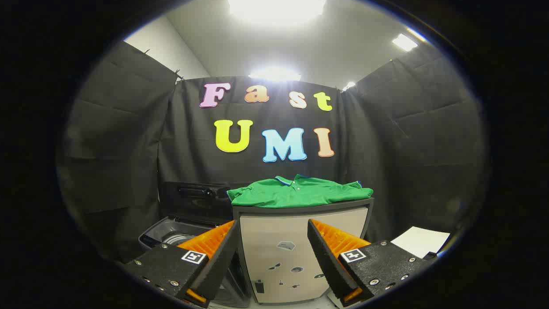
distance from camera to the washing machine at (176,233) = 46.5 cm.
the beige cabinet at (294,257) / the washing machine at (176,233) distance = 56.4 cm.
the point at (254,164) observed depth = 111.0 cm.
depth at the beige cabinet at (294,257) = 29.9 cm.
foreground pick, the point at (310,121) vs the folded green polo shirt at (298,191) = The folded green polo shirt at (298,191).
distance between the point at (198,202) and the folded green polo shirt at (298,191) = 44.2 cm.
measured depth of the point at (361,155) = 101.9 cm.
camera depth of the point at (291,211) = 31.7 cm.
